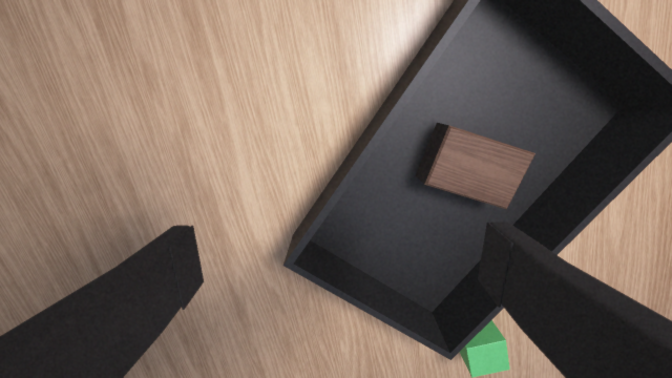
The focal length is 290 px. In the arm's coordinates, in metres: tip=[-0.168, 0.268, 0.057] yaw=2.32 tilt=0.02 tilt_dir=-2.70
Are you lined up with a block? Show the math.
Block: pixel (473, 166)
Where the gripper would land: (337, 168)
Error right in the picture ≈ 0.093 m
Error up in the picture ≈ 0.008 m
Picture right, in the arm's axes = (cos(yaw), sin(yaw)) = (cos(2.32), sin(2.32)) = (-0.681, 0.732)
Picture up, in the arm's axes = (-sin(yaw), cos(yaw)) = (-0.732, -0.681)
Move = error right × picture right + error up × picture up = 0.093 × (-0.681, 0.732) + 0.008 × (-0.732, -0.681) = (-0.069, 0.063) m
Target = tip + move = (-0.168, 0.268) + (-0.069, 0.063) = (-0.237, 0.331) m
Distance to move = √((-0.069)² + 0.063²) = 0.093 m
Lined up (within 0.02 m)? 0.093 ≥ 0.02, so no
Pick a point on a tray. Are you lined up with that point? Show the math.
Tray: pixel (502, 91)
Where the gripper would land: (337, 168)
Error right in the picture ≈ 0.120 m
Error up in the picture ≈ 0.056 m
Picture right, in the arm's axes = (cos(yaw), sin(yaw)) = (cos(2.32), sin(2.32)) = (-0.681, 0.732)
Picture up, in the arm's axes = (-sin(yaw), cos(yaw)) = (-0.732, -0.681)
Move = error right × picture right + error up × picture up = 0.120 × (-0.681, 0.732) + 0.056 × (-0.732, -0.681) = (-0.123, 0.050) m
Target = tip + move = (-0.168, 0.268) + (-0.123, 0.050) = (-0.291, 0.318) m
Distance to move = √((-0.123)² + 0.050²) = 0.133 m
Lined up (within 0.02 m)? 0.133 ≥ 0.02, so no
